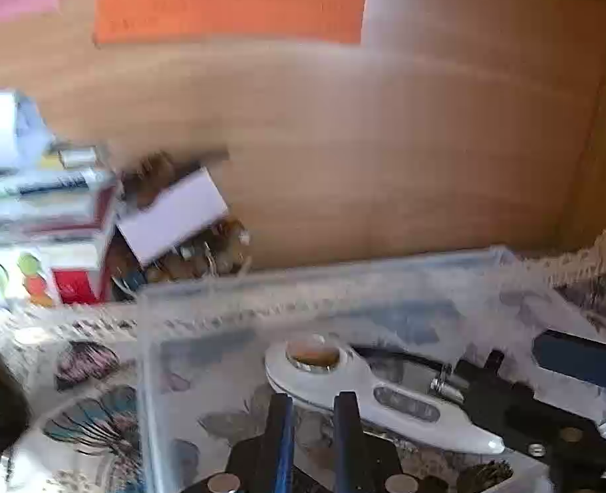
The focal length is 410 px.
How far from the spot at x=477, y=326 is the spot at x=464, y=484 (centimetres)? approx. 15.3 cm
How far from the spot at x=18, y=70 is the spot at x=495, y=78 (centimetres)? approx. 42.0 cm
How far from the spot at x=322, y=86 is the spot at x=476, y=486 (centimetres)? approx. 30.9 cm
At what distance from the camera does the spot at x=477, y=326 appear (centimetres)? approx. 31.3 cm
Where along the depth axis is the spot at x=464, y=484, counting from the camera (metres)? approx. 0.187 m
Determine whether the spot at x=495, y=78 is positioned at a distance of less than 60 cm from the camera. yes
